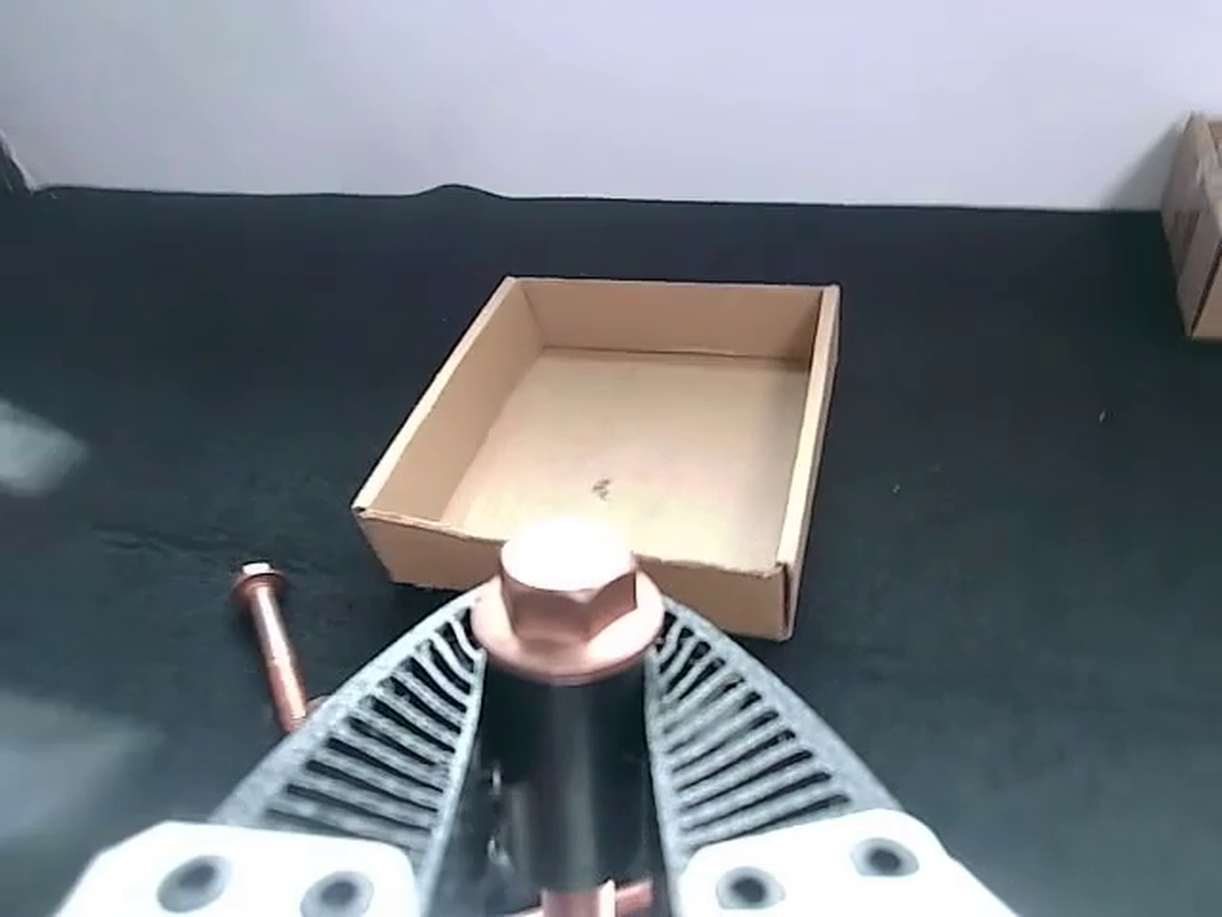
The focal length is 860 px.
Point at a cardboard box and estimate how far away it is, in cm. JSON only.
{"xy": [655, 409], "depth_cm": 38.8}
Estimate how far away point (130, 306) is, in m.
0.547
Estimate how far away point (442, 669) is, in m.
0.107
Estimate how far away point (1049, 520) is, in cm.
31.1
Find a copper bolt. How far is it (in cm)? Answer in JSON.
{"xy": [260, 583], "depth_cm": 33.4}
